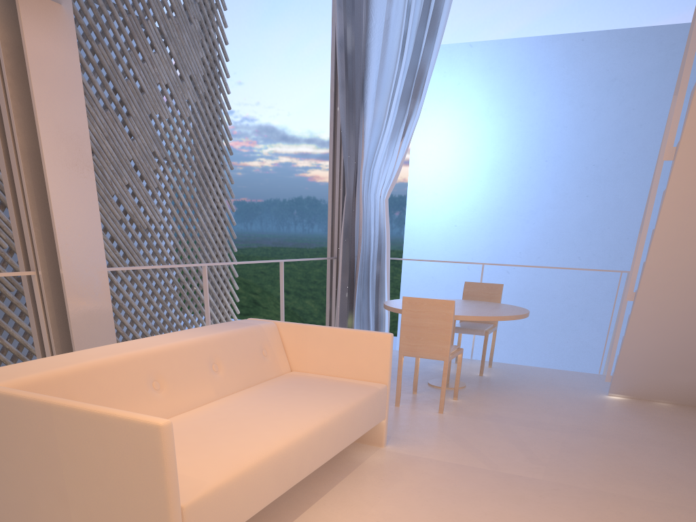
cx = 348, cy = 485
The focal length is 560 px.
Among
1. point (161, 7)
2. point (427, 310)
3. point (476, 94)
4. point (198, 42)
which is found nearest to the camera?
point (427, 310)

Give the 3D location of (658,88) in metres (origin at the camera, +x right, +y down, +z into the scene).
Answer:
(3.87, -4.95, 6.95)

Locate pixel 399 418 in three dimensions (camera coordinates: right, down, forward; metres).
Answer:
(0.19, -0.25, 2.04)

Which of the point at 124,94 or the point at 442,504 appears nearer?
the point at 442,504

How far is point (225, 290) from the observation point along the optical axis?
5176mm

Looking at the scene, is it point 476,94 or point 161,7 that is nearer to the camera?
point 161,7

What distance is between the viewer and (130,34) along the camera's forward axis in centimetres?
367

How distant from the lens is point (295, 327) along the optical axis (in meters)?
1.73

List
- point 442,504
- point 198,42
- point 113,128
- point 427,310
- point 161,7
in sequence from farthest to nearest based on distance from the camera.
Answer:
point 198,42 > point 161,7 > point 113,128 > point 427,310 > point 442,504

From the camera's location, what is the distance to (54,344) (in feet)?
5.08

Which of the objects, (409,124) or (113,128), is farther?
(113,128)

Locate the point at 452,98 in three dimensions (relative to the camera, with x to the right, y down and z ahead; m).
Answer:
(1.47, -5.47, 7.91)

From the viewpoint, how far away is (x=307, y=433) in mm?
1251

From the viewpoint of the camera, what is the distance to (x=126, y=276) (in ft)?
12.8

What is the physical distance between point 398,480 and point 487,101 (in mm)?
8371

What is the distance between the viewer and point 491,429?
1.95m

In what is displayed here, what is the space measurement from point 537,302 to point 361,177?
6319mm

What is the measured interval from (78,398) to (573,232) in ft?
27.7

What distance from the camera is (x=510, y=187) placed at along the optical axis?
8009mm

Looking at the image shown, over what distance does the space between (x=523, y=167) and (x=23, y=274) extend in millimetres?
8208

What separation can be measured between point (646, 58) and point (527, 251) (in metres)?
2.49

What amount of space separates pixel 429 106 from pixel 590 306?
146 inches

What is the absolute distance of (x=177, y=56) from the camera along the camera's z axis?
13.3ft
